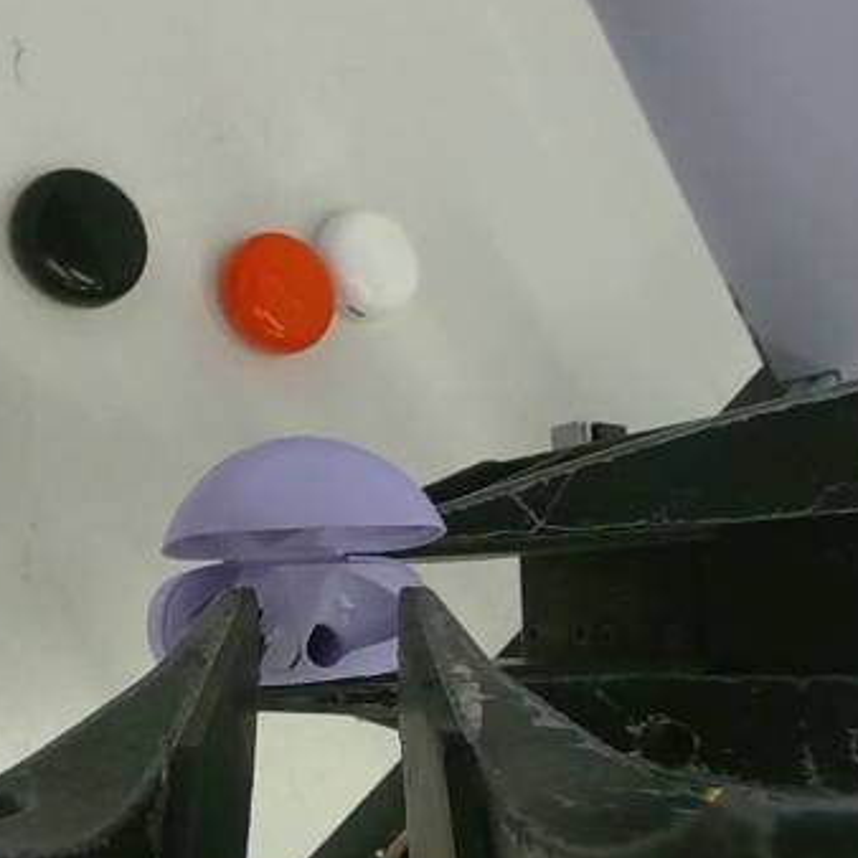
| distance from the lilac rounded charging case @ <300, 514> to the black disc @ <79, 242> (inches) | 9 |
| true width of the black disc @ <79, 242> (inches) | 2 |
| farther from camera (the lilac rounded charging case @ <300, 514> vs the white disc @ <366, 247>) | white disc |
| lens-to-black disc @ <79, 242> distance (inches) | 13 |
